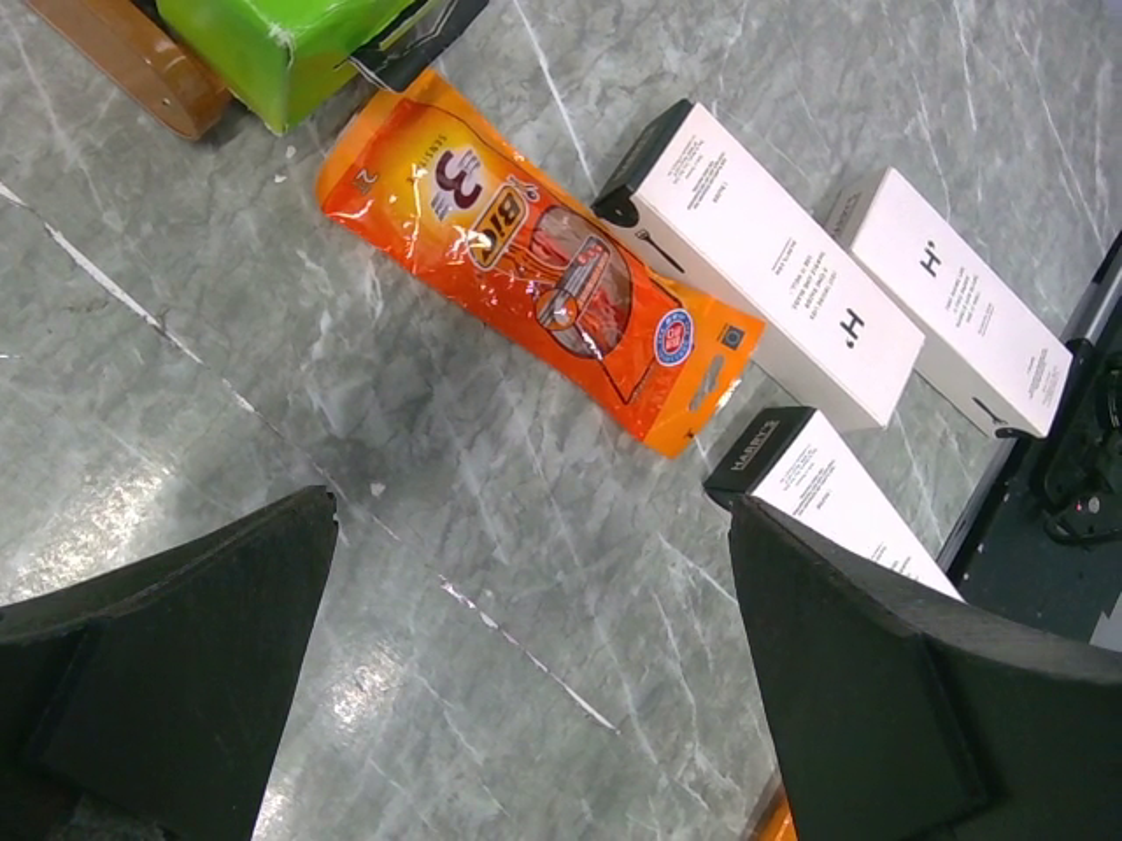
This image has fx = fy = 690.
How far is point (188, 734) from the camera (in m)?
0.091
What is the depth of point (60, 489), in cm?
22.0
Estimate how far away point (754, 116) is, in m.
0.346
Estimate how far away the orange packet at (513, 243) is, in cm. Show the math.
Real size ≈ 18.7 cm
Edge pixels: (350, 121), (725, 402)
Size in pixels = √((725 − 350)² + (402 − 121)²) = 469 px
Depth = focal length × real size ÷ size in pixels = 690 × 18.7 ÷ 469 = 27.5 cm
